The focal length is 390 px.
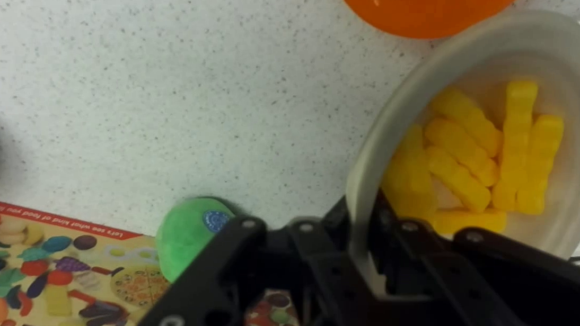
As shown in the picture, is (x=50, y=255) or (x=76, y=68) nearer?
(x=76, y=68)

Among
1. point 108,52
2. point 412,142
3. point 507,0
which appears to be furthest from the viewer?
point 108,52

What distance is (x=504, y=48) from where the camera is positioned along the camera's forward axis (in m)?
0.137

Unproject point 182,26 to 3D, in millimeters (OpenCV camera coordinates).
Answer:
(-63, -80, 226)

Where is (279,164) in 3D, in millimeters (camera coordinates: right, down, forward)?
(-8, 1, 278)

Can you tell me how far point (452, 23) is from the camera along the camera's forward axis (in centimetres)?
20.8

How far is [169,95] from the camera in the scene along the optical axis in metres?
0.251

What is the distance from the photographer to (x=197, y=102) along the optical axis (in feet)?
0.829

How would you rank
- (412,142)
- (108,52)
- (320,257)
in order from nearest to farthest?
(320,257) < (412,142) < (108,52)

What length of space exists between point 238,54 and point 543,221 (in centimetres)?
18.8

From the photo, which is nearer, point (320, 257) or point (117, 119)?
point (320, 257)

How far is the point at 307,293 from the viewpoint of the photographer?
0.360 ft

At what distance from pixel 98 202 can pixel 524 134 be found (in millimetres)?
292

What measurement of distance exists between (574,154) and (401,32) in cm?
10.3

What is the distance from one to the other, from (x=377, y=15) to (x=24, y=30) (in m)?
0.208

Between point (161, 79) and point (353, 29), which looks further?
point (161, 79)

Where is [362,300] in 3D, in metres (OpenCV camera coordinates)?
(0.016, 0.030, 0.086)

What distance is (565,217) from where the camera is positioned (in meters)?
0.194

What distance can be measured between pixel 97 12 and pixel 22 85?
78mm

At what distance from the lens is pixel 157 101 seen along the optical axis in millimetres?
254

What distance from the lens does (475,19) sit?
20.7 centimetres

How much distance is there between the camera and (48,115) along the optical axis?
0.862 ft

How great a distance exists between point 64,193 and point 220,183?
0.126 metres
